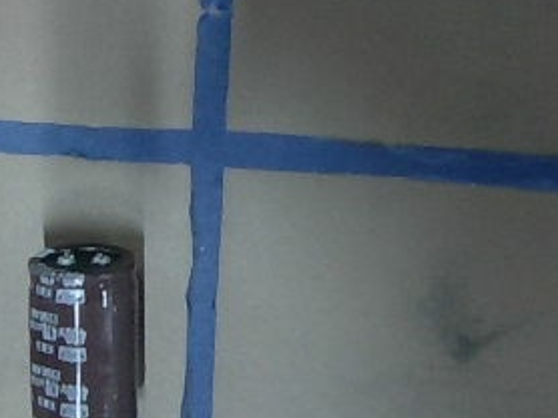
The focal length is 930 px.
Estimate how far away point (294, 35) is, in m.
0.264
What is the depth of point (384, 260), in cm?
27.4
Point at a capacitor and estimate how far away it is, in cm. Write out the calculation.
Location: (83, 296)
Edge pixels: (31, 346), (139, 346)
Apparent span = 139 − 31 = 108 px
Physical span ≈ 3.0 cm
Depth = focal length × physical span ÷ apparent span = 930 × 3.0 ÷ 108 = 25.8 cm
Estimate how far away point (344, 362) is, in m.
0.280
